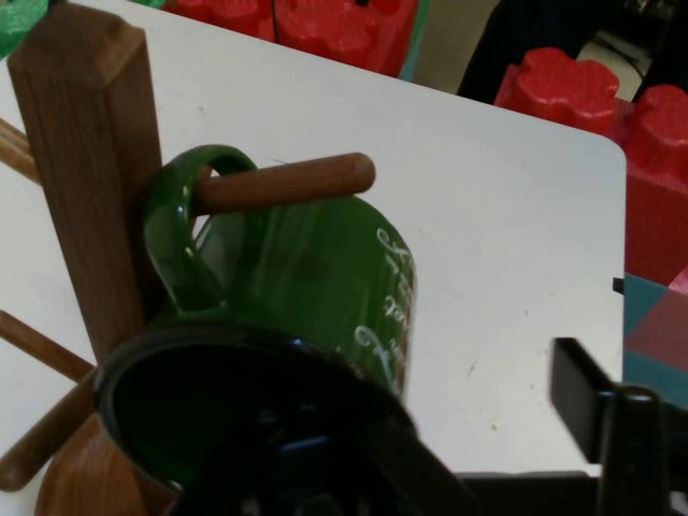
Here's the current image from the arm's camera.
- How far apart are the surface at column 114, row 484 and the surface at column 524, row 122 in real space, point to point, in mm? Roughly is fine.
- Going straight from the surface at column 114, row 484 to the surface at column 524, row 122 covers 500 mm.
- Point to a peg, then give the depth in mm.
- column 286, row 183, 151 mm
